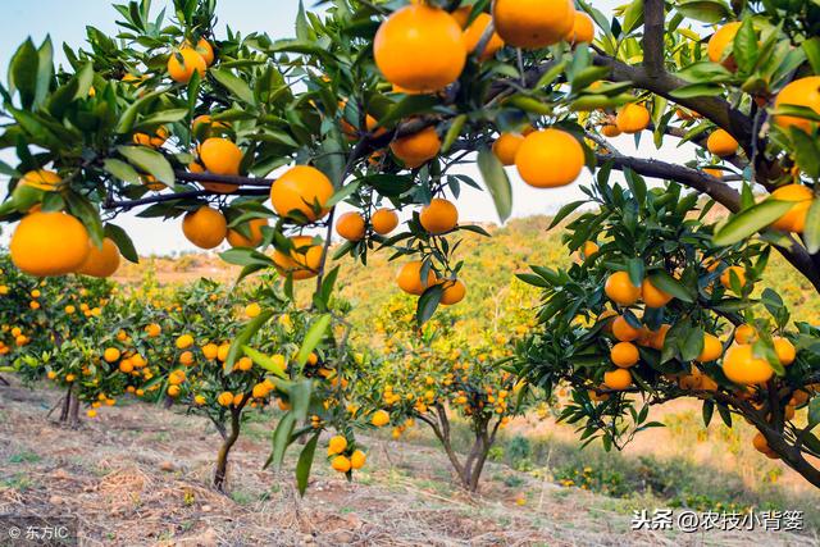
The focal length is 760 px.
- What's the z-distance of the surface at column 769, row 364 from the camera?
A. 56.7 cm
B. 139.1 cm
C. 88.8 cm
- C
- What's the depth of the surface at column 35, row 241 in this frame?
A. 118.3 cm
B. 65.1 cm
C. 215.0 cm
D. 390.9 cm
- B
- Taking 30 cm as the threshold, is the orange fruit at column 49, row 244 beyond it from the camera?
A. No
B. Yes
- B
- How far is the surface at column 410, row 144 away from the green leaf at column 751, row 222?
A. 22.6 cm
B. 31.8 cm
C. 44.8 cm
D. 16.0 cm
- B
